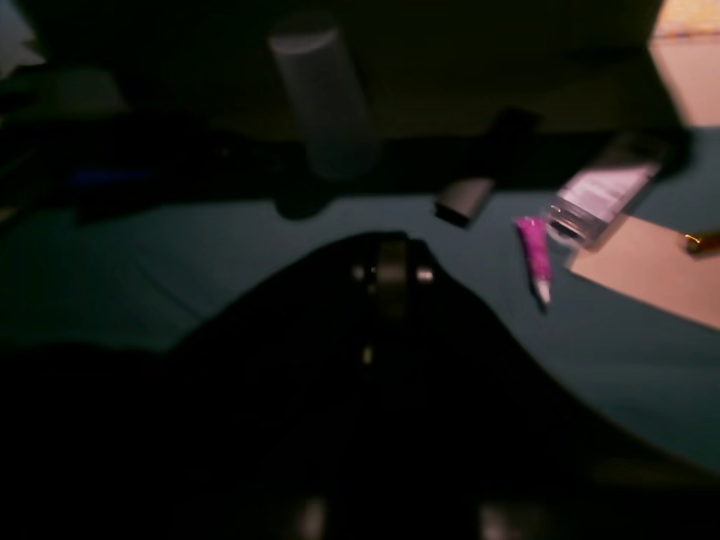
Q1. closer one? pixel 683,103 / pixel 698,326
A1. pixel 698,326

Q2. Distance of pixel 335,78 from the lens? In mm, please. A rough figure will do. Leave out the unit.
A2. 346

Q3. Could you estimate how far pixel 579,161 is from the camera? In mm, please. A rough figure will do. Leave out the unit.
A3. 356

